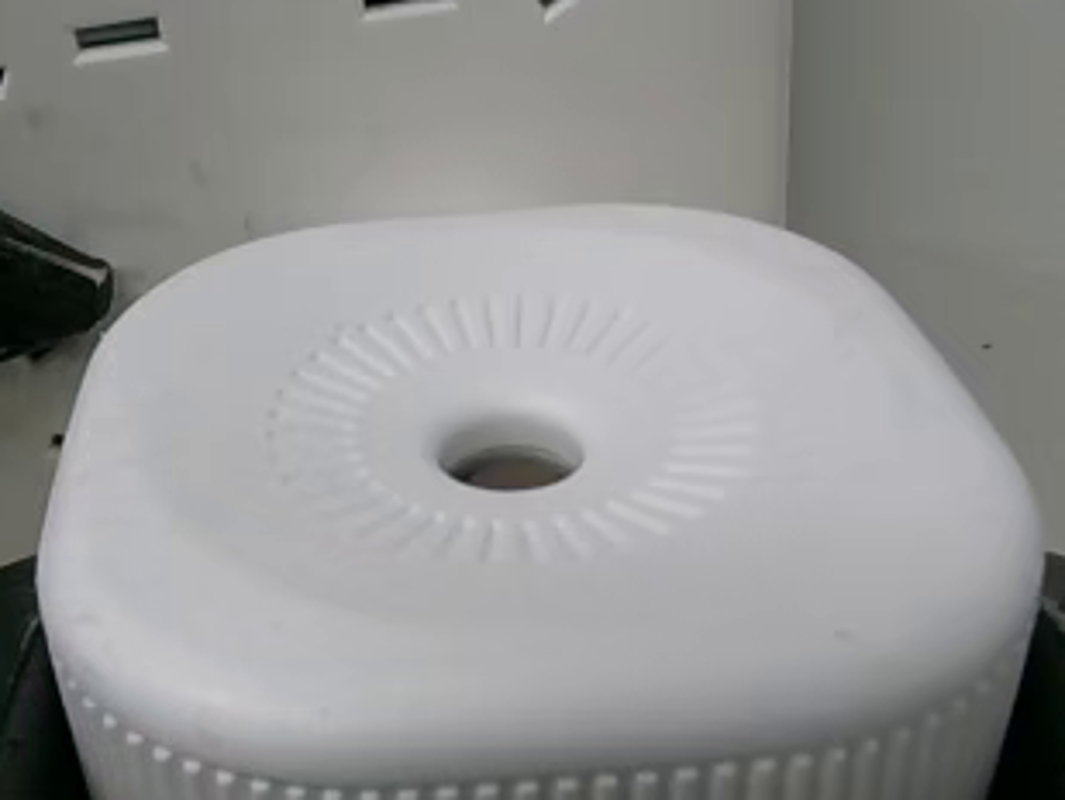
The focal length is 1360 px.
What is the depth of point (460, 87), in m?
0.112
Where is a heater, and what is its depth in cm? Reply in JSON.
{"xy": [529, 639], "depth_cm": 6.5}
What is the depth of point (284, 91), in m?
0.112
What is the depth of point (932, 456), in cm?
7.6
